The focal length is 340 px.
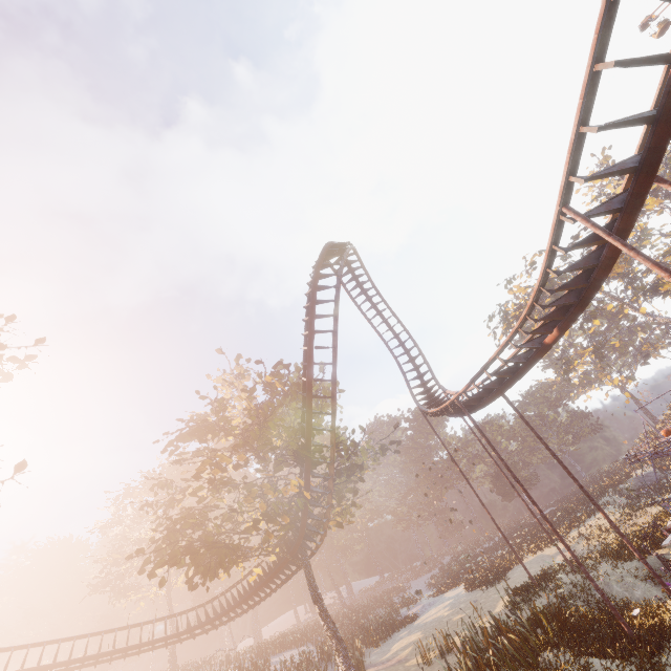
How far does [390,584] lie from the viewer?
7431cm

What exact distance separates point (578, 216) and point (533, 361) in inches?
269

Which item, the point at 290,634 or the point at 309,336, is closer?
the point at 309,336

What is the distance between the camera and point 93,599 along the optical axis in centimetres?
6347

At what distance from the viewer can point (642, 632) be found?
10.8 metres

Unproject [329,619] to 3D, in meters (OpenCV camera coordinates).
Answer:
(-0.33, 16.25, 19.22)

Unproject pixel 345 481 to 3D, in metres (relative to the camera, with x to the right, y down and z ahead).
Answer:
(0.63, 9.32, 21.38)

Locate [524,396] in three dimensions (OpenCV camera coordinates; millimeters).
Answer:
(41000, 13288, 72688)

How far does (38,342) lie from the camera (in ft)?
44.5

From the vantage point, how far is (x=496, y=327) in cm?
4472

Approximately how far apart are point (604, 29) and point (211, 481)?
21415 millimetres

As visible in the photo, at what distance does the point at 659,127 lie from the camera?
633 cm

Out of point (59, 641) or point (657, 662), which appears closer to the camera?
point (657, 662)

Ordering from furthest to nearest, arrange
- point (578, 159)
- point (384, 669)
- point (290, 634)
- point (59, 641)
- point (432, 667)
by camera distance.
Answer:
point (290, 634) → point (59, 641) → point (384, 669) → point (432, 667) → point (578, 159)

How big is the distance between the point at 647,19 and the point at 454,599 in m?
65.1

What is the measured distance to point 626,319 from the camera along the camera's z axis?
5903cm

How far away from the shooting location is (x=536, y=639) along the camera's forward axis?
10961 mm

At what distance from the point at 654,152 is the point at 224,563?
23145mm

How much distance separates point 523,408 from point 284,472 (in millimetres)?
50526

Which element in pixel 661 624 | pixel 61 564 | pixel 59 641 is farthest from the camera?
pixel 61 564

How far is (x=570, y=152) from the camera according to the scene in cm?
702

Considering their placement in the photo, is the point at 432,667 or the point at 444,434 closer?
the point at 432,667

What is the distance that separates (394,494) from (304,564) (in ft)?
210
